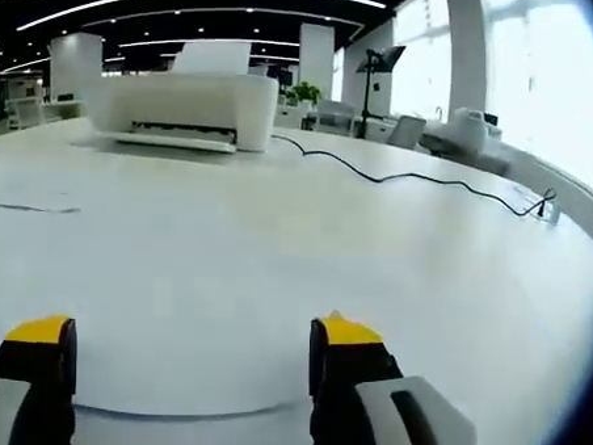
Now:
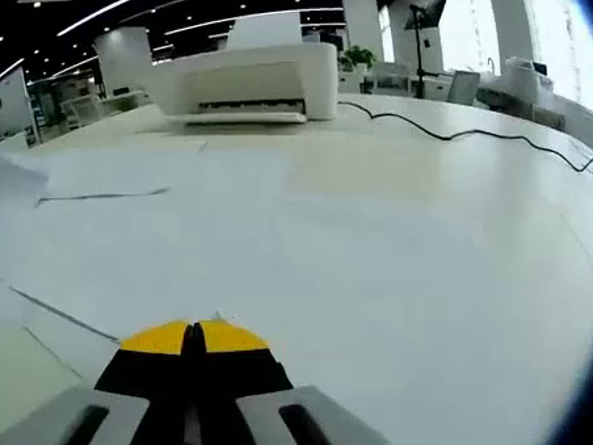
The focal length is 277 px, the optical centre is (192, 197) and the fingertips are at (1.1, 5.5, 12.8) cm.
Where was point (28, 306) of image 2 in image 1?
out of view
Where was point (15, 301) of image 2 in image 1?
out of view
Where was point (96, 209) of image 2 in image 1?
[13, 219]
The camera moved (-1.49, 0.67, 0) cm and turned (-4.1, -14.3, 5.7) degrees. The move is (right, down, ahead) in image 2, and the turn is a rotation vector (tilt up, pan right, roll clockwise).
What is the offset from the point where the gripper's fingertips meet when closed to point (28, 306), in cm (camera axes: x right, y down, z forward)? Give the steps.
Same point in image 1: out of view, so can't triangulate
Estimated depth ≈ 14.7 cm
Right of the camera ≈ -10.7 cm
Down from the camera ≈ 7.1 cm
From the fingertips = (right, down, depth) - fingertips = (-10.7, 7.1, 14.7) - (1.1, 5.5, 12.8) = (-11.8, 1.6, 1.9) cm
If I closed now, would that point be between the fingertips? no
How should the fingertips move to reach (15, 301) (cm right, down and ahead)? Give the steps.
Same point in image 1: out of view, so can't triangulate
Estimated depth ≈ 15.3 cm
Right of the camera ≈ -12.3 cm
Down from the camera ≈ 7.2 cm
From the fingertips = (right, down, depth) - fingertips = (-12.3, 7.2, 15.3) - (1.1, 5.5, 12.8) = (-13.4, 1.7, 2.5) cm
If I closed now, would that point be between the fingertips? no
